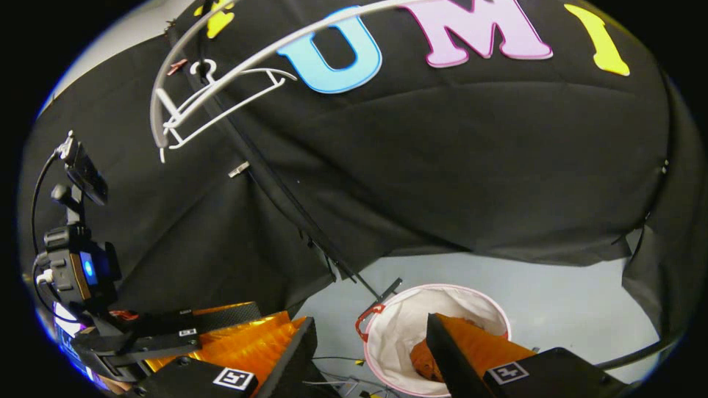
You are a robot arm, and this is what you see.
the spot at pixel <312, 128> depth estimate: 80 cm
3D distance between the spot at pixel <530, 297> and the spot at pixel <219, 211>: 142 cm
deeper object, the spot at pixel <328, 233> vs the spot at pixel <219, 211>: the spot at pixel <328, 233>
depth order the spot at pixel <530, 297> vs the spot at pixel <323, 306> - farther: the spot at pixel <323, 306>
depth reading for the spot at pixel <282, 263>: 122 cm
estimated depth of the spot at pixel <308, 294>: 137 cm
